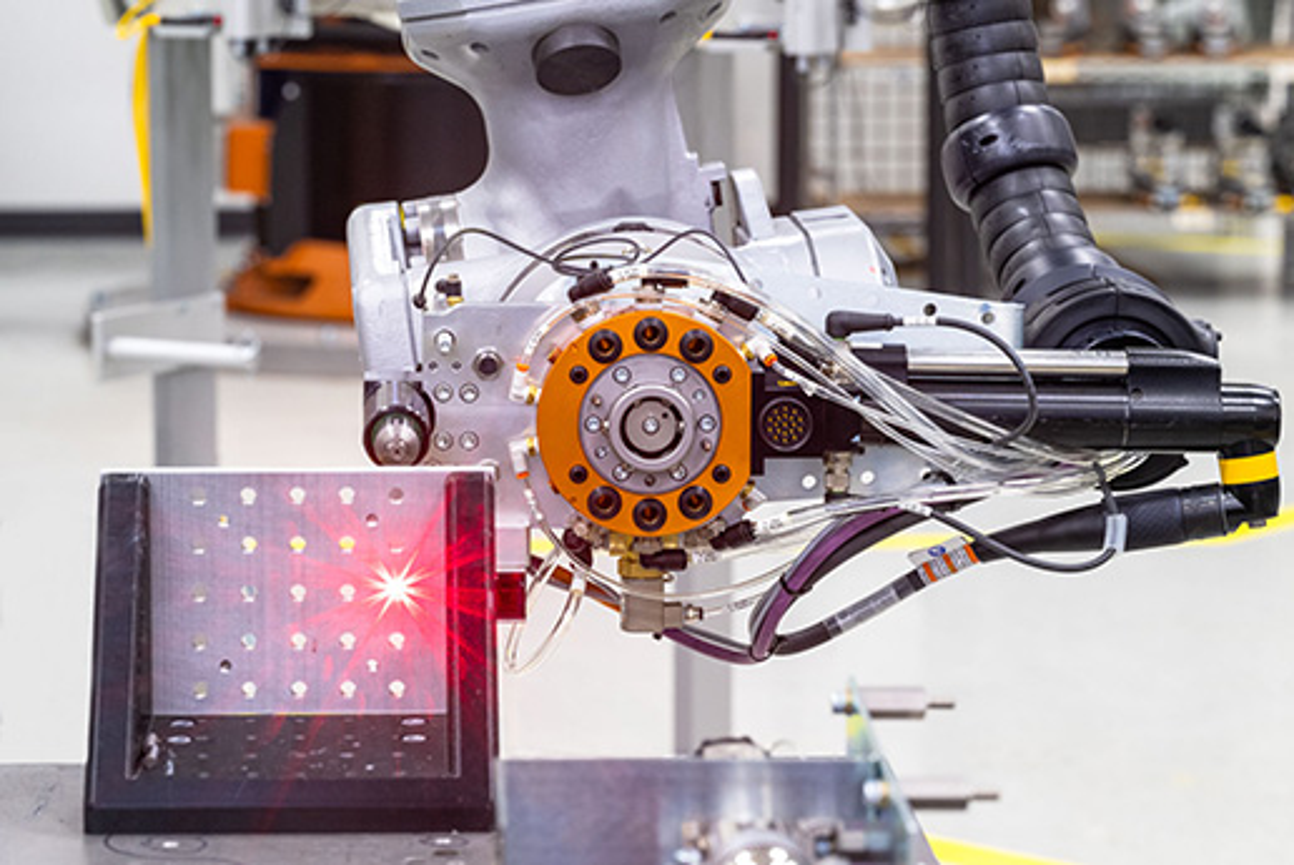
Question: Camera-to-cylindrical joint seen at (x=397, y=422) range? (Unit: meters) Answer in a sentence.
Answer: The range from the camera to the cylindrical joint seen at (x=397, y=422) is 2.18 m.

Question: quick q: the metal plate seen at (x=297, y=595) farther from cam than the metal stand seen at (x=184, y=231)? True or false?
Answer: false

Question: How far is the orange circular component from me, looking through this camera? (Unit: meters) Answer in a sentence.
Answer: In this image, the depth of the orange circular component is roughly 2.15 m.

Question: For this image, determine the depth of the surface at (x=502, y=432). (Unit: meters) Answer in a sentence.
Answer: Looking through the camera, the surface at (x=502, y=432) is about 2.21 m away.

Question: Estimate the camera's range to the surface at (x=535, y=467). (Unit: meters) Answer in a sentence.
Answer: Measured from the camera, the surface at (x=535, y=467) is 2.21 m away.

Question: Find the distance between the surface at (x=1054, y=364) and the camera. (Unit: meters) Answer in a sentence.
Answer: The distance from the camera to the surface at (x=1054, y=364) comes out to 2.17 m.

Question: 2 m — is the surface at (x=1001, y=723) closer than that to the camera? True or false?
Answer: false

